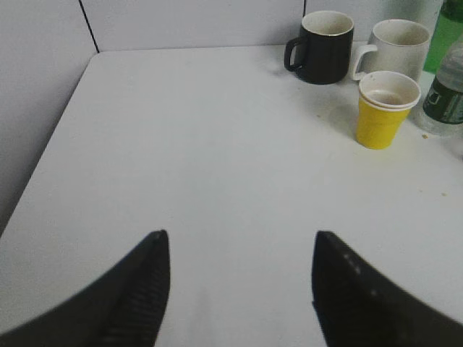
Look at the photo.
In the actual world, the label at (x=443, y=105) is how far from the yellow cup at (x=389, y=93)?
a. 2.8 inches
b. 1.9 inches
a. 2.8 inches
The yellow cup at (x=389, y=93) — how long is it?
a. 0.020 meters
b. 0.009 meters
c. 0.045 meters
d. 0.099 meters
d. 0.099 meters
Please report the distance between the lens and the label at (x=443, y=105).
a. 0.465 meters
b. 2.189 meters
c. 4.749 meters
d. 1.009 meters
a. 0.465 meters
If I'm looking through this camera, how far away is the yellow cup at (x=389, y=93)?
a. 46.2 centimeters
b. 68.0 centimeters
a. 46.2 centimeters
